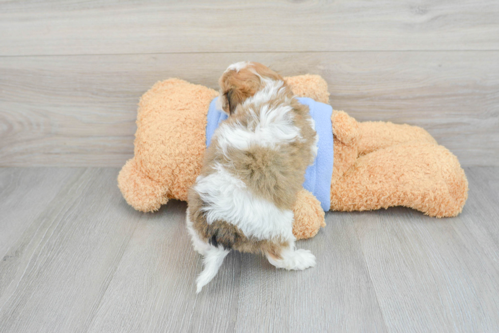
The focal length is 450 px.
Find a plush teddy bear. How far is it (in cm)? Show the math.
Location: (354, 166)
Edges: (135, 141), (466, 181)
Apparent span = √((466 − 135)² + (181 − 141)²) = 333 px
True span ≈ 40.7 cm
Distance = focal length × true span ÷ apparent span = 450 × 40.7 ÷ 333 = 55.0 cm
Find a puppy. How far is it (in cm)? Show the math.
Location: (251, 172)
Edges: (198, 290), (268, 68)
Apparent span = √((268 − 198)² + (290 − 68)²) = 233 px
True span ≈ 22.9 cm
Distance = focal length × true span ÷ apparent span = 450 × 22.9 ÷ 233 = 44.2 cm
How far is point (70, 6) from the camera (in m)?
0.572
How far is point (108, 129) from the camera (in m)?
0.651
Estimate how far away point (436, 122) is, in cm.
62.0
